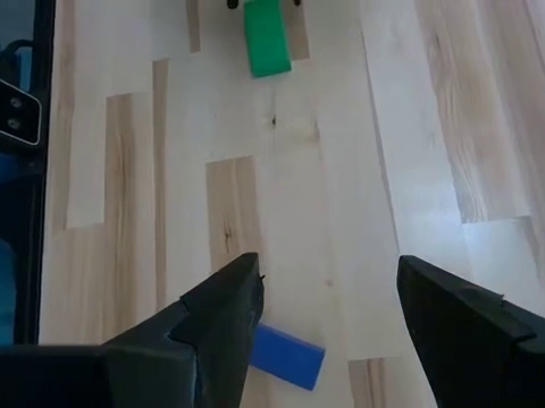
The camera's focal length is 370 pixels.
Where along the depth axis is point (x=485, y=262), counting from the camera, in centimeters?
About 22.9 cm

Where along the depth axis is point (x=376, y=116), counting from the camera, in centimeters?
About 26.6 cm

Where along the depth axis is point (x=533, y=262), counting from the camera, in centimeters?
About 22.2 cm

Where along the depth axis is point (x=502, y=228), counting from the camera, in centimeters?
About 23.1 cm

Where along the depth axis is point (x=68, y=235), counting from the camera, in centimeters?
About 30.1 cm

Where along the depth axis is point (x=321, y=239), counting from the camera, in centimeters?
About 25.6 cm

